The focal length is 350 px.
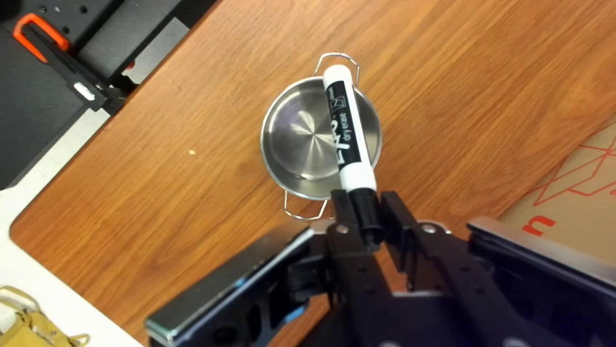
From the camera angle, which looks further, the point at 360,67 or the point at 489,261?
the point at 360,67

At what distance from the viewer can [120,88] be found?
359 millimetres

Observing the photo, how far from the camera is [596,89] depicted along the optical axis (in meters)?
0.339

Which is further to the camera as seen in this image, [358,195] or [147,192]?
[147,192]

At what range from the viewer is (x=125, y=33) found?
331 millimetres

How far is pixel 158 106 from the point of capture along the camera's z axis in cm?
32.3

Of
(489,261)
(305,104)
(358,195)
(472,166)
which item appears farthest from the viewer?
(472,166)

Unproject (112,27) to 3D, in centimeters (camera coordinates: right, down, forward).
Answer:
(-18.2, -13.7, 32.9)

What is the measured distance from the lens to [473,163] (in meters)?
0.348

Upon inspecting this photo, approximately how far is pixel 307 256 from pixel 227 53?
250mm

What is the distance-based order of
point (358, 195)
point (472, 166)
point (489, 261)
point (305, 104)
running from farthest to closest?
point (472, 166) → point (305, 104) → point (358, 195) → point (489, 261)

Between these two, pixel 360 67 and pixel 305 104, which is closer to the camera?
pixel 305 104

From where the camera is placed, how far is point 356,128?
190 millimetres

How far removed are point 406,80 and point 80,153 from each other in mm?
311

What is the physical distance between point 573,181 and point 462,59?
154 millimetres

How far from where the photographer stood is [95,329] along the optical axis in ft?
3.761

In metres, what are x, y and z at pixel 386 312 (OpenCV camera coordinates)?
(0.017, 0.030, 0.078)

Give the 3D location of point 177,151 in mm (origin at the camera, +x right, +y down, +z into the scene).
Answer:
(-124, -22, 332)

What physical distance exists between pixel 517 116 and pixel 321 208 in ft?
0.685

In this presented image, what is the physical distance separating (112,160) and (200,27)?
0.147m

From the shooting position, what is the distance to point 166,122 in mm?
326

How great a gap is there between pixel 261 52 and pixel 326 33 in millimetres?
60

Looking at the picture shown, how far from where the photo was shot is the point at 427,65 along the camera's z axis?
12.84 inches
